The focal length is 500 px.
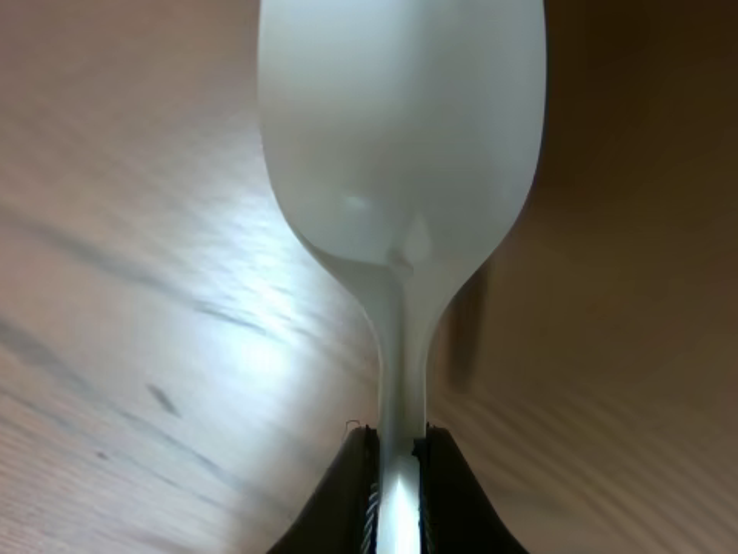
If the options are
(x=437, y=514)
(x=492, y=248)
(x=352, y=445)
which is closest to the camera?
(x=437, y=514)

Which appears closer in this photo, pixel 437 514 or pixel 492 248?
pixel 437 514

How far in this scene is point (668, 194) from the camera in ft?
0.501

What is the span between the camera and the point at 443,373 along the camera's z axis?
0.183 meters

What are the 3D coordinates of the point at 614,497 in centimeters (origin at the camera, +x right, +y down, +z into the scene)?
(10.7, 9.6, 21.1)

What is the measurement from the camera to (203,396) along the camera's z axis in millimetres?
188

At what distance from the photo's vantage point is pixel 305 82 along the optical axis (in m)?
0.136

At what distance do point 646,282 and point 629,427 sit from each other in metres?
0.065

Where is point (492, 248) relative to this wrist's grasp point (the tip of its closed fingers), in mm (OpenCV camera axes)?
(37, -43, 65)

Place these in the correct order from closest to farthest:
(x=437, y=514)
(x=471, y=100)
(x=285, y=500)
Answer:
(x=437, y=514)
(x=471, y=100)
(x=285, y=500)

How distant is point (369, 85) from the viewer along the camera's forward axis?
0.134m

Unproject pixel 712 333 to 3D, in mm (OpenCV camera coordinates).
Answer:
(125, 20, 175)

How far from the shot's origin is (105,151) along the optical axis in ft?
0.492

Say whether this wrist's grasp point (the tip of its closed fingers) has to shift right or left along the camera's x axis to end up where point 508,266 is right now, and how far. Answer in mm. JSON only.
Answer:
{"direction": "right", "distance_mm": 43}

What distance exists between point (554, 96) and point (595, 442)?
137 mm

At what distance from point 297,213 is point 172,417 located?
9.8 cm

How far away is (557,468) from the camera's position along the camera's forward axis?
0.204 metres

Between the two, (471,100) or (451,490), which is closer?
(451,490)

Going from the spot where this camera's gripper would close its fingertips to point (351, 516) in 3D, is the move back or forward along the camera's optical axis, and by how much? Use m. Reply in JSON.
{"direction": "back", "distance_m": 0.033}

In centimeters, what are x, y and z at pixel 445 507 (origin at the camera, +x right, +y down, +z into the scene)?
(1.0, 2.9, 6.3)

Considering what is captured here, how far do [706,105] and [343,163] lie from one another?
4.26 inches

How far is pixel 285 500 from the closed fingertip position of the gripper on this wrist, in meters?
0.137

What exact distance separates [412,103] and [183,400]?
0.135 m

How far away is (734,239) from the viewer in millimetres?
159

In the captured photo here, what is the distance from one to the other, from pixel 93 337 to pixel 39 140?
6.7cm

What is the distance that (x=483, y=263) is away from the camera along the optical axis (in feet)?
0.531

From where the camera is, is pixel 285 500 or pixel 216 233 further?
pixel 285 500
